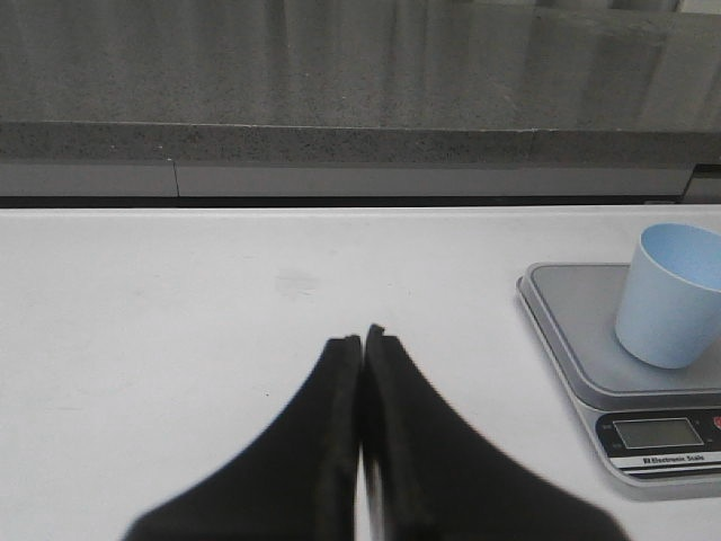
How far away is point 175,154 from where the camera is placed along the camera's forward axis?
20.73 inches

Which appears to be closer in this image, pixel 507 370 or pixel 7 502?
pixel 7 502

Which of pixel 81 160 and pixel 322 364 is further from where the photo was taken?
pixel 81 160

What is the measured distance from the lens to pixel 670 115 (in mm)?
625

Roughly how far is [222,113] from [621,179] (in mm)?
431

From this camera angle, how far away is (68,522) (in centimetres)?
30.4

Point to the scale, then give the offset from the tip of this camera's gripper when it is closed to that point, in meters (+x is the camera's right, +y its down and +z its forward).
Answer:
(607, 356), offset (0.176, 0.044, 0.282)

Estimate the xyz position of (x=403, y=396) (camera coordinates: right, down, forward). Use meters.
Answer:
(0.007, 0.023, 0.088)

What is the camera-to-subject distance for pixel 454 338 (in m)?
0.45

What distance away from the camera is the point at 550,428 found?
15.14 inches

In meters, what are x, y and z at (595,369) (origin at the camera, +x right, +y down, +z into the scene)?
(0.163, 0.084, 0.389)

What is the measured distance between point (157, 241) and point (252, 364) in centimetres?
17.9

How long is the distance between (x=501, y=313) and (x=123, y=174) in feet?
1.23

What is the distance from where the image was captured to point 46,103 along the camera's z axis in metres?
0.52

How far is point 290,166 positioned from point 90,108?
0.620ft

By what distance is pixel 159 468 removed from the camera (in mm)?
335

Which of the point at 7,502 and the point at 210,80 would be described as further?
the point at 210,80

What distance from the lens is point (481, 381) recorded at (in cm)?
41.3
